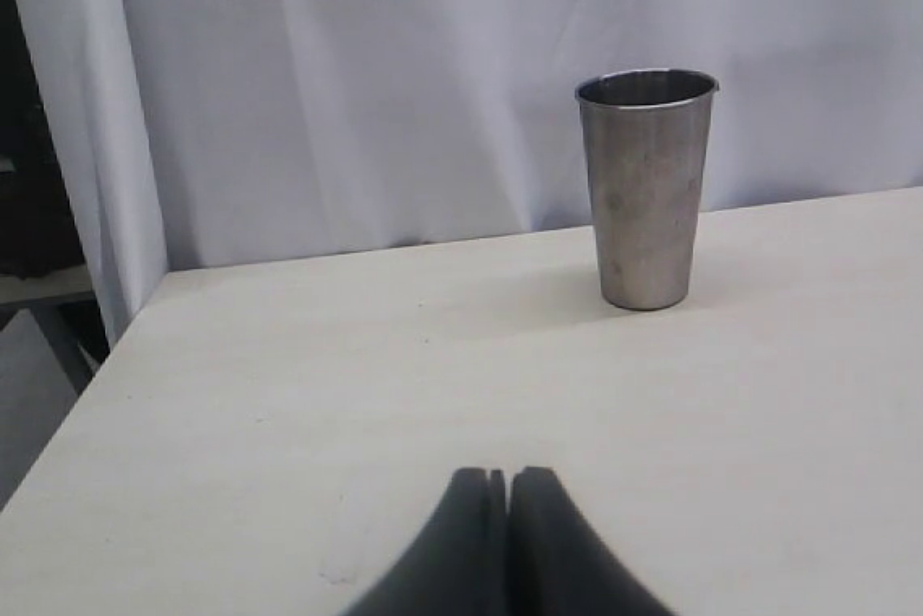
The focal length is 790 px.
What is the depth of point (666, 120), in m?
0.471
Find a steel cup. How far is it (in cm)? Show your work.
Location: (646, 190)
Opposite edges: (644, 70), (675, 303)
Span in the image = √((675 - 644)² + (303 - 70)²) = 235 px
Physical span ≈ 15.7 cm
Distance = focal length · physical span / span in the image = 790 · 15.7 / 235 = 52.8 cm
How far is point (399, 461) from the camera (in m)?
0.437
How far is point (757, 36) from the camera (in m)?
0.621
